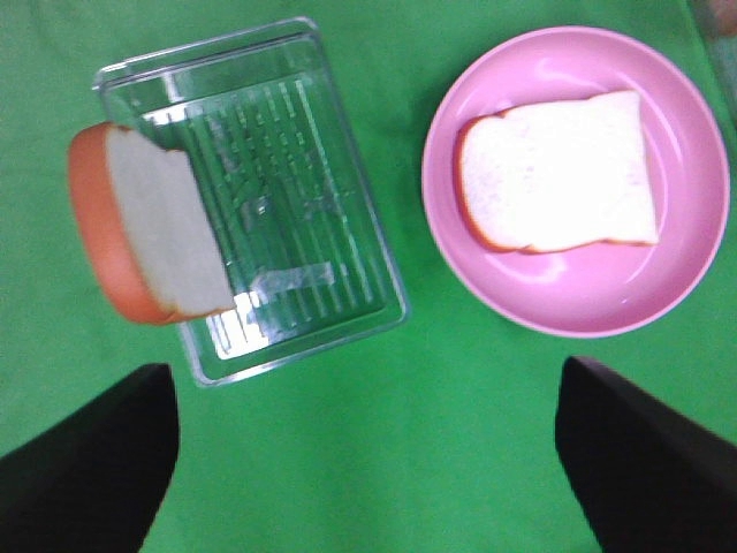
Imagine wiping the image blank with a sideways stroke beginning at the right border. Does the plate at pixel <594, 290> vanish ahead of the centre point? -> yes
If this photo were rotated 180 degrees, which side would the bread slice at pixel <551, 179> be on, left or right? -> left
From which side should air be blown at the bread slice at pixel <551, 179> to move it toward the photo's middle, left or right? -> right
